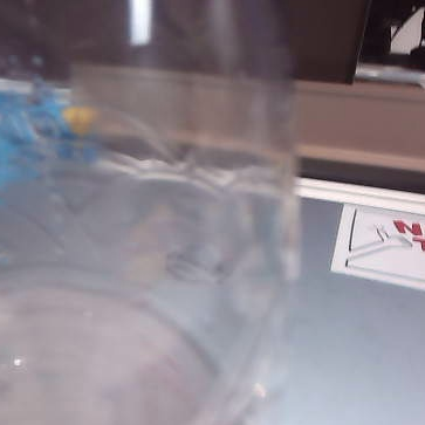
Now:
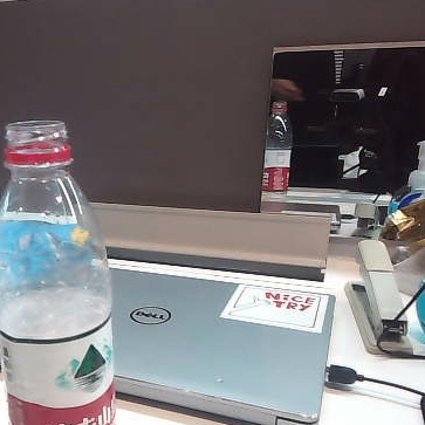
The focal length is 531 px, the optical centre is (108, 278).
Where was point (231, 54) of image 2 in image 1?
out of view
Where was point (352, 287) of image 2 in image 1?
out of view
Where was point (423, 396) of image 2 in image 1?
out of view
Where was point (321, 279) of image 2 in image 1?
out of view
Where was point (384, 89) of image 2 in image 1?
out of view
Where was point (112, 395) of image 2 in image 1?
out of view
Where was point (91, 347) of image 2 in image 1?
out of view
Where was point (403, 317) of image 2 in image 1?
out of view
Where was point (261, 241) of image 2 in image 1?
[351, 131]
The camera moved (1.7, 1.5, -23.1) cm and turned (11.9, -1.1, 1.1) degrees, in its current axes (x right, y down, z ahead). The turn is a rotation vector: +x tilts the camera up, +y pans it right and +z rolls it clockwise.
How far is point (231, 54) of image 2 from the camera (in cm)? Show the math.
In image 1: out of view, so can't triangulate
Depth by eye ≈ 69.3 cm
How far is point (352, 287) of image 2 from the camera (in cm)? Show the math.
In image 1: out of view, so can't triangulate
Depth by eye ≈ 59.6 cm
